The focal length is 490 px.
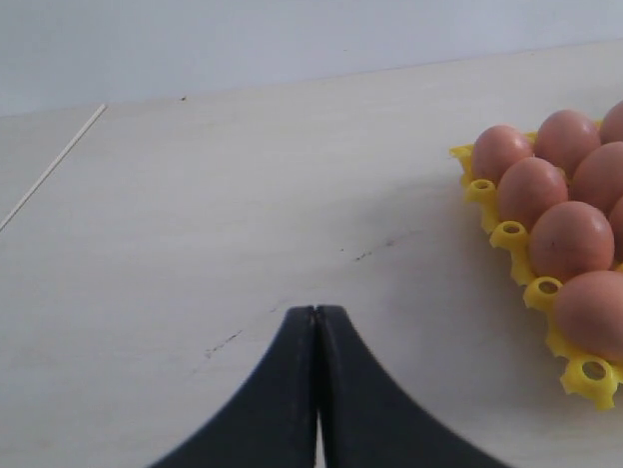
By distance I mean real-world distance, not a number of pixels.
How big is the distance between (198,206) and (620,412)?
0.35 metres

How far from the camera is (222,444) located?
0.07m

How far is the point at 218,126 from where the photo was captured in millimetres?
582

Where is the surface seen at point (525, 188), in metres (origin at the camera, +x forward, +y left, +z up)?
(0.295, -0.128, 0.027)

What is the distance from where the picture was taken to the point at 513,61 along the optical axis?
603 mm

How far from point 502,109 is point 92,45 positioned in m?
0.51

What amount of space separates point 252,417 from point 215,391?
0.24 metres

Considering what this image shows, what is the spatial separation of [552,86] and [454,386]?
1.338 feet

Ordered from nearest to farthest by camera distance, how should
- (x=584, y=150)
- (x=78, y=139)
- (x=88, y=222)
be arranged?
(x=584, y=150)
(x=88, y=222)
(x=78, y=139)

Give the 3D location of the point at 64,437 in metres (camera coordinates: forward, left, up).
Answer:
(0.288, 0.141, -0.116)

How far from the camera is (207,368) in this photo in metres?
0.31

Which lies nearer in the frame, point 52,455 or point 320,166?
point 52,455

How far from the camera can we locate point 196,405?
0.29 meters

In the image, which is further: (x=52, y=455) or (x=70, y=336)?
(x=70, y=336)

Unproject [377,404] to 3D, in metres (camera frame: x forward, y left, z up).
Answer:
(0.077, -0.010, -0.026)

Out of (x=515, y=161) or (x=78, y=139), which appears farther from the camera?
(x=78, y=139)

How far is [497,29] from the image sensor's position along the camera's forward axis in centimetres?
60.3

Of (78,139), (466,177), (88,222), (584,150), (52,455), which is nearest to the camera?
(52,455)

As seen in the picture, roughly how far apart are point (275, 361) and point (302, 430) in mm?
22

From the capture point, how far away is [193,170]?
0.51 meters

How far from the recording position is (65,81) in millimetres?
662

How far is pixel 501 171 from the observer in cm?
33.4

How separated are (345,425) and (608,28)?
27.54 inches
